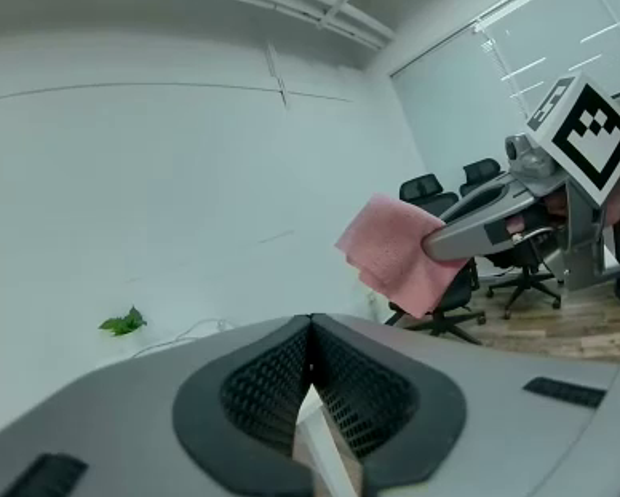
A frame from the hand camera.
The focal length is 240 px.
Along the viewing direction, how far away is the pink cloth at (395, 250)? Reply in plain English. From the viewpoint of this photo, the pink cloth at (395, 250) is 0.22 metres away.
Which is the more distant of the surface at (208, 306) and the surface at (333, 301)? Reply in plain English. Of the surface at (208, 306) and the surface at (333, 301), the more distant from the viewpoint is the surface at (333, 301).
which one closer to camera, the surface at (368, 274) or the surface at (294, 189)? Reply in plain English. Of the surface at (368, 274) and the surface at (294, 189), nearest the camera position is the surface at (368, 274).
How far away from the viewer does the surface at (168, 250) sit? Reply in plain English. The surface at (168, 250) lies at roughly 1.13 metres from the camera.
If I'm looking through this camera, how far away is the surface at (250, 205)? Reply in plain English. The distance from the camera to the surface at (250, 205) is 1.43 metres.
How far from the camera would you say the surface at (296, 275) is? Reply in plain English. The surface at (296, 275) has a depth from the camera of 1.58 metres.
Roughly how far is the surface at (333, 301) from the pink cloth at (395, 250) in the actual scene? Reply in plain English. The straight-line distance between the surface at (333, 301) and the pink cloth at (395, 250) is 1.57 metres.
